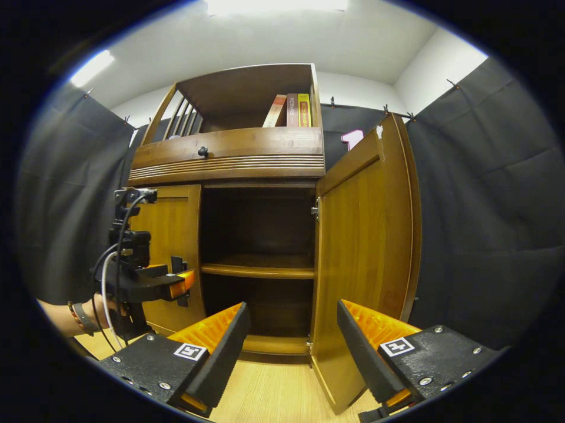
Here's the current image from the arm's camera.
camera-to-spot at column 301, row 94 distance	60.2 cm
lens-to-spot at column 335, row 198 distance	29.0 cm
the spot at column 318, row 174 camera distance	39.8 cm
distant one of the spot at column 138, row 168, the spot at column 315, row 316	the spot at column 138, row 168
